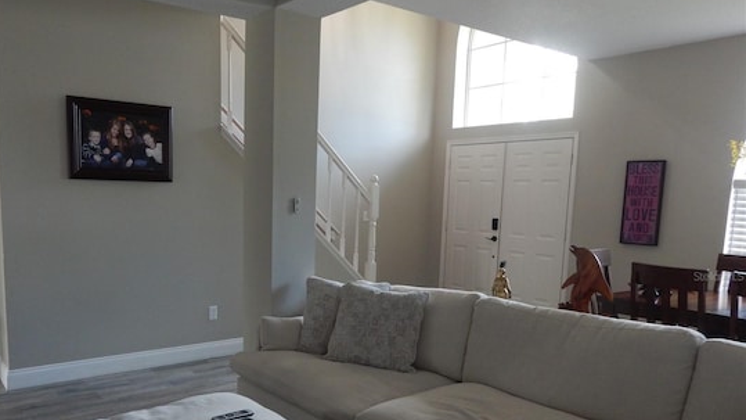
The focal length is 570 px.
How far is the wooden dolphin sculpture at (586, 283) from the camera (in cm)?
286.7
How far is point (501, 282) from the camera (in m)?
3.053
